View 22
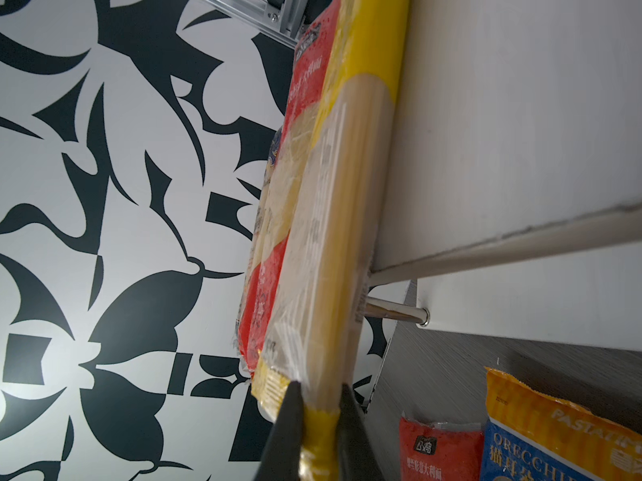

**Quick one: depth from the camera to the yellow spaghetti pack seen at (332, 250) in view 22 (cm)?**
Around 8.6 cm.

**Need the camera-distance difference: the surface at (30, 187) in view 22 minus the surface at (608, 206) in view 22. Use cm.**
It's 42.3 cm farther away.

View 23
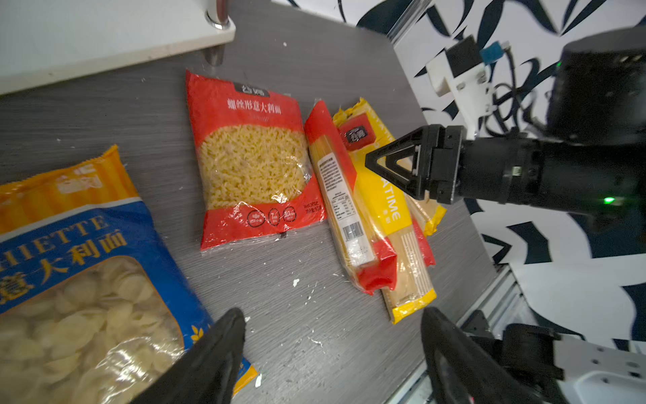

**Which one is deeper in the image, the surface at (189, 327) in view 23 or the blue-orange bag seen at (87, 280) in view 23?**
The surface at (189, 327) in view 23, I'd say.

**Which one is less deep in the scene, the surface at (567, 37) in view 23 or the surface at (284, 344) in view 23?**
The closer one is the surface at (284, 344) in view 23.

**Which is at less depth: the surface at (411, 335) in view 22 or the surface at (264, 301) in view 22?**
The surface at (264, 301) in view 22 is closest.

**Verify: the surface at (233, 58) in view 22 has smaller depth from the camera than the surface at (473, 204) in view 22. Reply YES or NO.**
NO

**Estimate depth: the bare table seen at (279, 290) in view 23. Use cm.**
Roughly 29.7 cm.

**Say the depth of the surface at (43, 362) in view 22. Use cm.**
Around 51.9 cm.

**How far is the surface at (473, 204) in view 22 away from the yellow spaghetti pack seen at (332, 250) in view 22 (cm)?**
About 4.2 cm apart.

